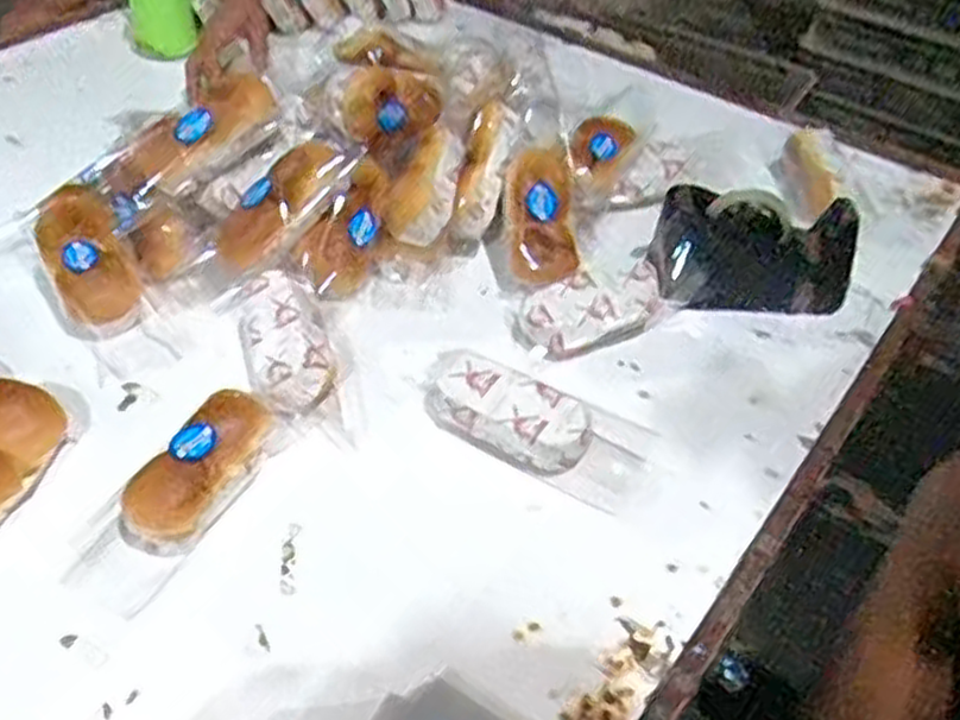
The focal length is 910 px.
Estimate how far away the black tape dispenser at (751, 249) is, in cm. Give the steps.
Opposite edges: (648, 246), (854, 264)
True size ≈ 21.5 cm
Apparent size = √((854 − 648)² + (264 − 246)²) = 207 px
Distance from the camera = focal length × true size ÷ apparent size = 910 × 21.5 ÷ 207 = 94.5 cm
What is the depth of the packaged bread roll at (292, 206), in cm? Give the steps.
Opposite edges: (218, 261), (338, 148)
True size ≈ 16.2 cm
Apparent size = √((338 − 218)² + (261 − 148)²) = 165 px
Distance from the camera = focal length × true size ÷ apparent size = 910 × 16.2 ÷ 165 = 89.3 cm
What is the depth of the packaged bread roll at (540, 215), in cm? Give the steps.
Opposite edges: (534, 147), (545, 286)
True size ≈ 14.4 cm
Apparent size = √((545 − 534)² + (286 − 147)²) = 139 px
Distance from the camera = focal length × true size ÷ apparent size = 910 × 14.4 ÷ 139 = 94.3 cm
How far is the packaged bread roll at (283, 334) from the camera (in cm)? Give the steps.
Opposite edges: (256, 278), (313, 411)
True size ≈ 13.3 cm
Apparent size = √((313 − 256)² + (411 − 278)²) = 145 px
Distance from the camera = focal length × true size ÷ apparent size = 910 × 13.3 ÷ 145 = 83.5 cm
